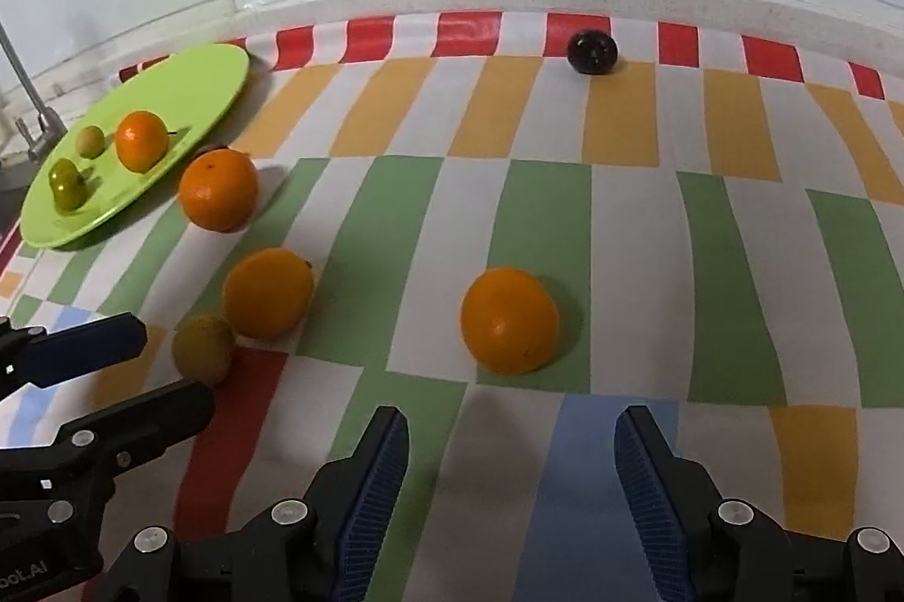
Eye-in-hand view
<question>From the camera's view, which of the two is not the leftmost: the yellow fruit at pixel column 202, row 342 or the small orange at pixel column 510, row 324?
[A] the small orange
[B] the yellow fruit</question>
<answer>A</answer>
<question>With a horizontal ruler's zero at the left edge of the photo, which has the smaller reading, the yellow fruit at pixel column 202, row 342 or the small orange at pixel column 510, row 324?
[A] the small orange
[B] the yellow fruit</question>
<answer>B</answer>
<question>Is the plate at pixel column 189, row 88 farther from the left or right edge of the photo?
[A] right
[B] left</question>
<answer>A</answer>
